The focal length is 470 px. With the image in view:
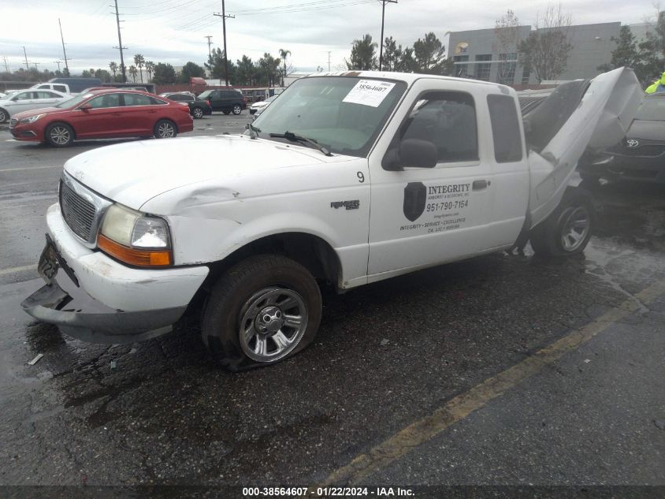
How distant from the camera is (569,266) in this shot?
506 cm

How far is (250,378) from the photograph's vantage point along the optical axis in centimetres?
290

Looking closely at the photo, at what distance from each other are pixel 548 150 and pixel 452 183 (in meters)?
1.62

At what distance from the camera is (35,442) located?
2333 mm

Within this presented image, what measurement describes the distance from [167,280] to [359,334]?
5.13 feet

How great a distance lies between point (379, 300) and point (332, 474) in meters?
1.98

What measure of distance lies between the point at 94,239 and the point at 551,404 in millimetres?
2795

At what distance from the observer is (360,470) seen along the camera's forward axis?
2.24 m

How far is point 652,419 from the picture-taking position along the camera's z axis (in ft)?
8.75

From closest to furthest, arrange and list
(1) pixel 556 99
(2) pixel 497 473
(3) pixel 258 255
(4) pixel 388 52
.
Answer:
(2) pixel 497 473 < (3) pixel 258 255 < (1) pixel 556 99 < (4) pixel 388 52

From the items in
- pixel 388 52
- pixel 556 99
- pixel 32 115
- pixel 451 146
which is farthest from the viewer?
pixel 388 52

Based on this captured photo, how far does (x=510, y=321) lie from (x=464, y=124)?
162 centimetres

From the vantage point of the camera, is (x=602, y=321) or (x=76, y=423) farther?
(x=602, y=321)

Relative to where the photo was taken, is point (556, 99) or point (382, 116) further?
point (556, 99)

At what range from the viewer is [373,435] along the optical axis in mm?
2463

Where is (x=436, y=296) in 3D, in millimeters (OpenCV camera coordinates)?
(926, 419, 4177)

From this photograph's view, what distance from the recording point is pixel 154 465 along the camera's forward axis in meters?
2.23

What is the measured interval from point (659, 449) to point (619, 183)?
7865mm

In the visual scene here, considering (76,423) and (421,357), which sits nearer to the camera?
(76,423)

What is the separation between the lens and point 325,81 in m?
3.93

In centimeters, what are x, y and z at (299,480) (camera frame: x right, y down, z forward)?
(-15, 107, 218)

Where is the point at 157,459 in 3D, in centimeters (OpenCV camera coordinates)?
(-84, 101, 226)

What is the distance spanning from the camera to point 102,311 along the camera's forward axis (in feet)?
8.08
